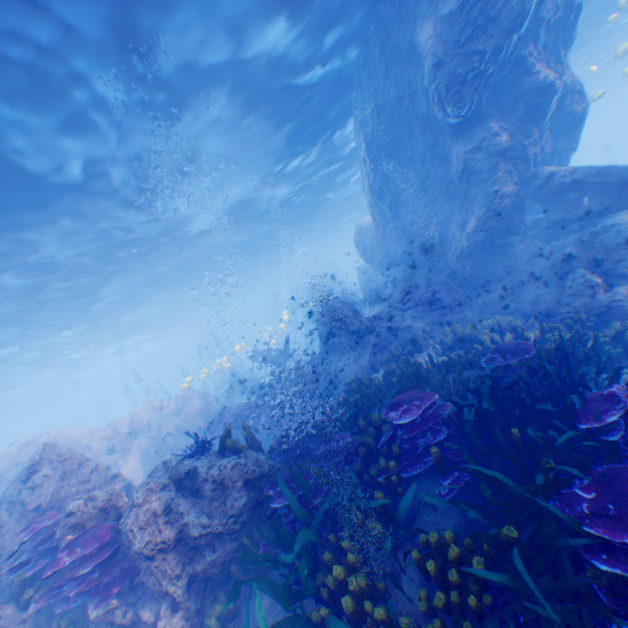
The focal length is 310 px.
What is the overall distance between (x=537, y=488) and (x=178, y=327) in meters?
53.0

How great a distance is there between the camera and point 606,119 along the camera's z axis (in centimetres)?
6531

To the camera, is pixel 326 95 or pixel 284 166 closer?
pixel 326 95

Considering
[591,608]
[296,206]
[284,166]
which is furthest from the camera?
[296,206]

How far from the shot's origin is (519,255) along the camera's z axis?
37.2 feet

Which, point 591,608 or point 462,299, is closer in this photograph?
point 591,608

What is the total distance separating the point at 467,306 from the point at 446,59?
8.09 metres

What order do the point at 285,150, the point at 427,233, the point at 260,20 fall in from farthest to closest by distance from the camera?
the point at 285,150 → the point at 427,233 → the point at 260,20

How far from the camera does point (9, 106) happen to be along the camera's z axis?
7918mm

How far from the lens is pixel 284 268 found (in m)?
47.0

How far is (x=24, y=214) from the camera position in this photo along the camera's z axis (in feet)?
38.0

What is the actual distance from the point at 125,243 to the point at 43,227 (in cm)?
450

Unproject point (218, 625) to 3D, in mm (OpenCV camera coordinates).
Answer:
(-1444, 4701, 4738)

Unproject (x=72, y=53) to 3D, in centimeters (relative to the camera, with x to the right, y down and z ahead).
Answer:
(-577, -622, 749)

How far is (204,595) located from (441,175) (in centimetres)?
1461

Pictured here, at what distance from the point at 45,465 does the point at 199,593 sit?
20.6 feet

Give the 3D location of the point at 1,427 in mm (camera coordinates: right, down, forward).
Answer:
(-59843, 21701, 60125)

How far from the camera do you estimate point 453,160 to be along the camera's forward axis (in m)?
11.5

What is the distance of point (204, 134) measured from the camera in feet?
40.2

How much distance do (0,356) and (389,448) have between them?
104ft

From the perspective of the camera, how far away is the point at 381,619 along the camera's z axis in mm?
3480

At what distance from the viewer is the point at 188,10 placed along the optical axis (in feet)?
25.7

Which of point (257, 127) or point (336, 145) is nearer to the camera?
point (257, 127)
